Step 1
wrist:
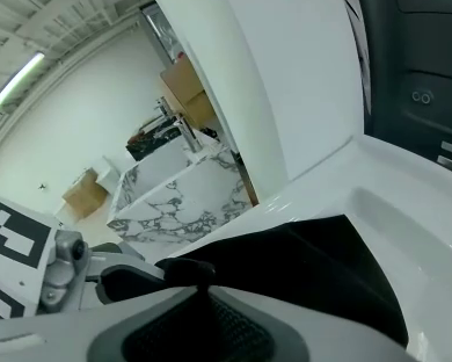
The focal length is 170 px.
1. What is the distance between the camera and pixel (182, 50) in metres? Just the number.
1.61
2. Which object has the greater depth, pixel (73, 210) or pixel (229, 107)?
pixel (73, 210)
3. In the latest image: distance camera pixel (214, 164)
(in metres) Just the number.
0.54
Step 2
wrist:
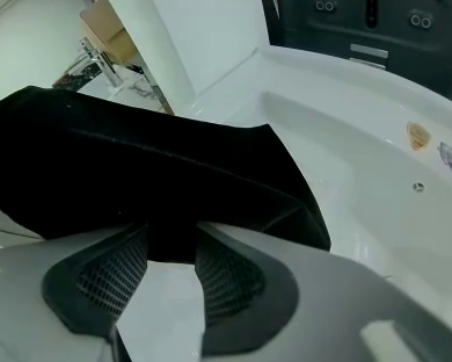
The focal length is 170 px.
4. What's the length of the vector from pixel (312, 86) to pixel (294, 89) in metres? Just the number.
0.03
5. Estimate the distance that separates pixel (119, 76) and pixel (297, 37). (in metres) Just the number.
0.66
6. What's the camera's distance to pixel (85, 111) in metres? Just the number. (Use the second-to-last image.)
2.64
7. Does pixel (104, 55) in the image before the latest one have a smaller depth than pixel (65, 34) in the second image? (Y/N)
N
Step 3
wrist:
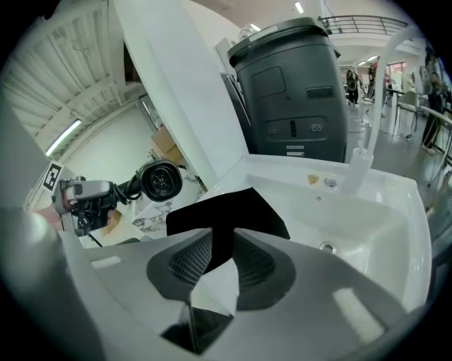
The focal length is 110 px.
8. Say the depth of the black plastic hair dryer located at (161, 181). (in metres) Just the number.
0.16
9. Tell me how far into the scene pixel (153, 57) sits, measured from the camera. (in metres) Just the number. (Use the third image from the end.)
2.76
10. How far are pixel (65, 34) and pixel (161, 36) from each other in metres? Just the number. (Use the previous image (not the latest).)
3.46
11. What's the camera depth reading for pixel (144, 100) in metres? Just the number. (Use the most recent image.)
1.42
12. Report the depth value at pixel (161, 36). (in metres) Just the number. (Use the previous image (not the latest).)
0.21
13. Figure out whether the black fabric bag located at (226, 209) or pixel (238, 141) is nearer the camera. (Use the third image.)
black fabric bag located at (226, 209)
